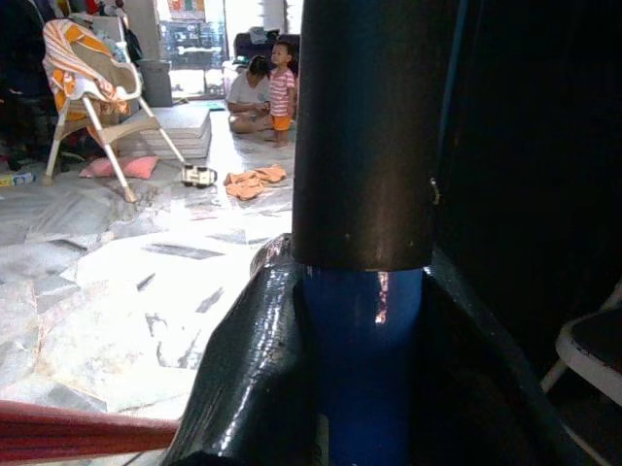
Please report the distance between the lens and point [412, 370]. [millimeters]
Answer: 68 mm
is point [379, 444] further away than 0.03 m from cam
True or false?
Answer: True
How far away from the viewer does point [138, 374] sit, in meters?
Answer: 1.064 m
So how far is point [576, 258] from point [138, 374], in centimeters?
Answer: 109.3 cm
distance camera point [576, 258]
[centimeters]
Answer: 81.0 cm
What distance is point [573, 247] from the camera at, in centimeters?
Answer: 79.9 cm
